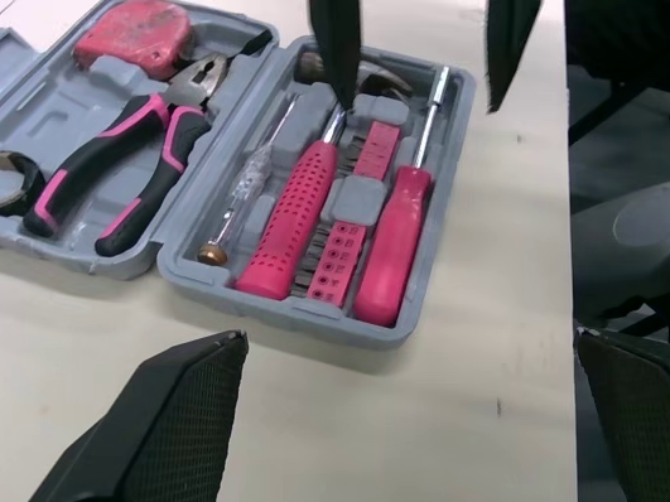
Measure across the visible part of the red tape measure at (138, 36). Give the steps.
Physical size ≈ 5.8 cm
Endpoints: (89, 29), (186, 44)
Size in the image = √((186 - 89)² + (44 - 29)²) = 98 px
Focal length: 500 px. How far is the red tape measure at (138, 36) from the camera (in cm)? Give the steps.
Distance = focal length × physical size / size in the image = 500 × 5.8 / 98 = 29.6 cm
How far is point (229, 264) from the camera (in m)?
0.23
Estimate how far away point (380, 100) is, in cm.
29.2
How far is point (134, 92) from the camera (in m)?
0.28
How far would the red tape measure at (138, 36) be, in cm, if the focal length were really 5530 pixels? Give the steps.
Distance = focal length × physical size / size in the image = 5530 × 5.8 / 98 = 327.3 cm
